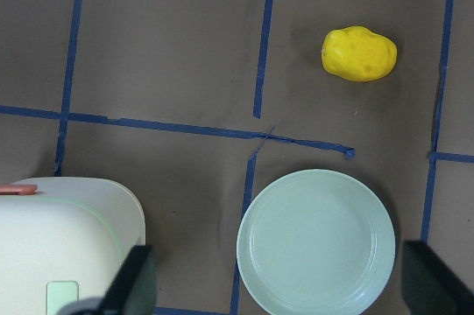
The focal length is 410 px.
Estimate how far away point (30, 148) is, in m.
0.515
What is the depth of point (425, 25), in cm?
52.9
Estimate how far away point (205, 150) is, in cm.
52.1
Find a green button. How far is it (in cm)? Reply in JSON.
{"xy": [61, 292], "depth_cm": 33.5}
